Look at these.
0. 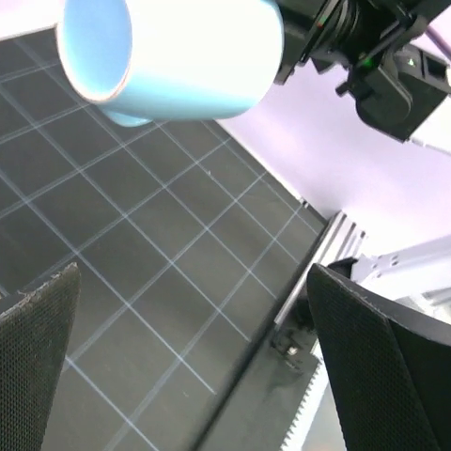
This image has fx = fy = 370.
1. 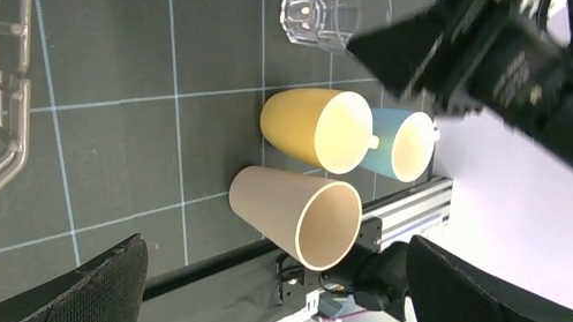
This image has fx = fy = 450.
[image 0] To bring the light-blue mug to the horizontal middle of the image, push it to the right.
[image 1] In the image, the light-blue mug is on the right.
